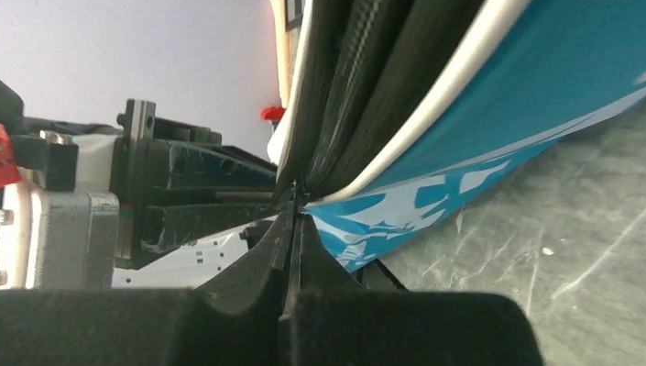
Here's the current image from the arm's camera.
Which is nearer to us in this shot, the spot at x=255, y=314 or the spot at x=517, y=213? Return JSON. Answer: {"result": "spot at x=255, y=314"}
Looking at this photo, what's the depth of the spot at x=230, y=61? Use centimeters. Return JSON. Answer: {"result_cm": 76}
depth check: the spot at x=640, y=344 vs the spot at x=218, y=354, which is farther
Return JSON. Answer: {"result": "spot at x=640, y=344"}
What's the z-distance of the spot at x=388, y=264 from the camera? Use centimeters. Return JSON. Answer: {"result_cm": 49}
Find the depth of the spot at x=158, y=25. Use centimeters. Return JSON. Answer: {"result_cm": 68}
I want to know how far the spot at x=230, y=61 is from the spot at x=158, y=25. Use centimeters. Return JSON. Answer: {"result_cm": 14}
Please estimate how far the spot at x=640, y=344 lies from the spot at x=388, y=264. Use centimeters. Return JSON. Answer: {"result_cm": 28}
